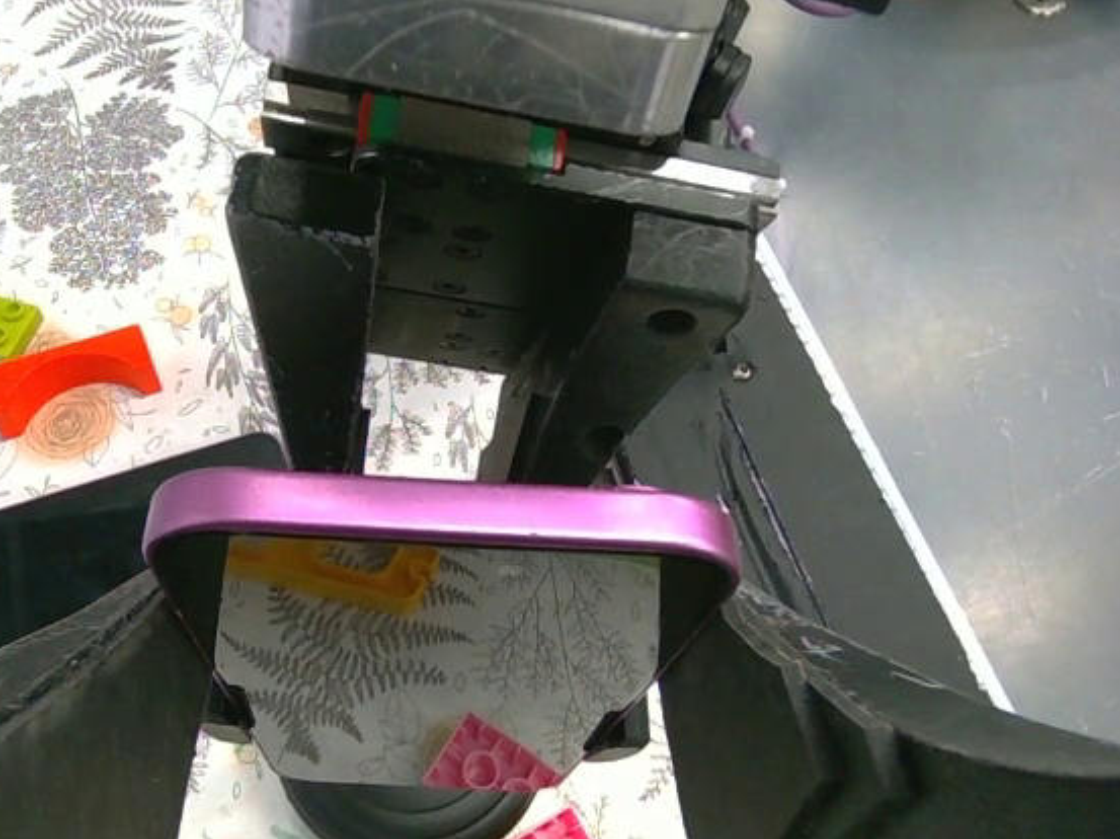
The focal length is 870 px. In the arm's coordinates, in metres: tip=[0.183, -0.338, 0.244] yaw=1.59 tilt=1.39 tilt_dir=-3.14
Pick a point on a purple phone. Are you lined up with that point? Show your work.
Purple phone: at (428, 619)
Spot straight below the gripper: (417, 788)
Gap right in the image ≈ -0.004 m
Gap up in the image ≈ -0.018 m (measured in the arm's xy plane; from this camera angle, the point appears above the landing spot)
Image right, in the arm's axes = (cos(yaw), sin(yaw)) = (cos(1.59), sin(1.59)) = (-0.019, 1.000)
Image up, in the arm's axes = (-sin(yaw), cos(yaw)) = (-1.000, -0.019)
Move = gap right × image right + gap up × image up = -0.004 × (-0.019, 1.000) + (-0.018) × (-1.000, -0.019) = (0.018, -0.004) m
Goal = tip + move = (0.183, -0.338) + (0.018, -0.004) = (0.201, -0.342) m
Distance to move = √(0.018² + (-0.004)²) = 0.018 m
Lined up (within 0.02 m)? 0.018 < 0.02, so yes
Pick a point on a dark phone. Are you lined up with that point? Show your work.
Dark phone: at (47, 552)
Spot straight below the gripper: (417, 788)
Gap right in the image ≈ -0.161 m
Gap up in the image ≈ 0.093 m
Image right, in the arm's axes = (cos(yaw), sin(yaw)) = (cos(1.59), sin(1.59)) = (-0.019, 1.000)
Image up, in the arm's axes = (-sin(yaw), cos(yaw)) = (-1.000, -0.019)
Move = gap right × image right + gap up × image up = -0.161 × (-0.019, 1.000) + 0.093 × (-1.000, -0.019) = (-0.090, -0.163) m
Goal = tip + move = (0.183, -0.338) + (-0.090, -0.163) = (0.093, -0.501) m
Distance to move = √((-0.090)² + (-0.163)²) = 0.186 m
Lined up (within 0.02 m)? 0.186 ≥ 0.02, so no
